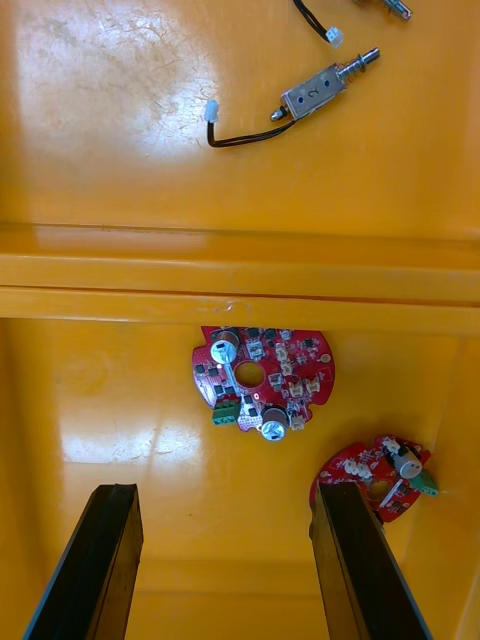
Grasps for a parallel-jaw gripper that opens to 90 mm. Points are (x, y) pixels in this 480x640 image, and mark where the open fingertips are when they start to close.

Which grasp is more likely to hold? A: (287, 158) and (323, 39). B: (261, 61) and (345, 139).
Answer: B

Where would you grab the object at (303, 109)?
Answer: [[302, 57], [336, 122]]

